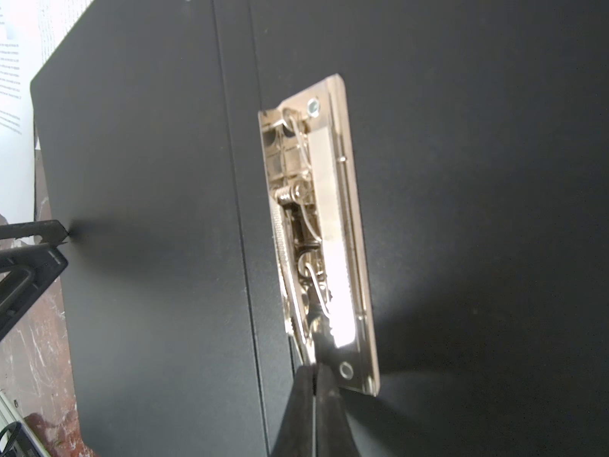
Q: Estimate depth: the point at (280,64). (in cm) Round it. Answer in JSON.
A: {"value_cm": 10}
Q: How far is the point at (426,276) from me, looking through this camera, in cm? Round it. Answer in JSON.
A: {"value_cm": 8}
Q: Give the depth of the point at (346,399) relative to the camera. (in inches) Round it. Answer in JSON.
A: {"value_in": 4}
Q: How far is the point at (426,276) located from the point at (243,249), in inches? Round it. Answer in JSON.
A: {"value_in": 3}
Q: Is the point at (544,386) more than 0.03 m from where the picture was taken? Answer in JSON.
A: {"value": true}
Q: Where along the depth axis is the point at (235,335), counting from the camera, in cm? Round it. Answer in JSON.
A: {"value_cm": 12}
